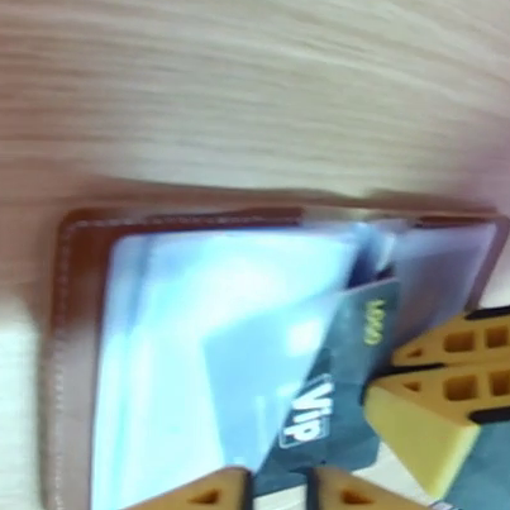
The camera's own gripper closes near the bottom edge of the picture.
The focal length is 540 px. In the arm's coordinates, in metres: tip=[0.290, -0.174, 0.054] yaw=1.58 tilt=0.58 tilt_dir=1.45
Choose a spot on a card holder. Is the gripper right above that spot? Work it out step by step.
Card holder: at (263, 268)
Spot straight below the gripper: (182, 356)
Gap right in the picture: about 0.022 m
Gap up in the picture: about 0.016 m
Picture right, in the arm's axes = (cos(yaw), sin(yaw)) = (cos(1.58), sin(1.58)) = (-0.009, 1.000)
Picture up, in the arm's axes = (-sin(yaw), cos(yaw)) = (-1.000, -0.009)
Move = gap right * picture right + gap up * picture up = 0.022 * (-0.009, 1.000) + 0.016 * (-1.000, -0.009) = (-0.016, 0.022) m
Goal = tip + move = (0.290, -0.174) + (-0.016, 0.022) = (0.274, -0.152) m
Length of the move = sqrt((-0.016)^2 + 0.022^2) = 0.027 m
Lined up (within 0.02 m)? 0.027 >= 0.02, so no
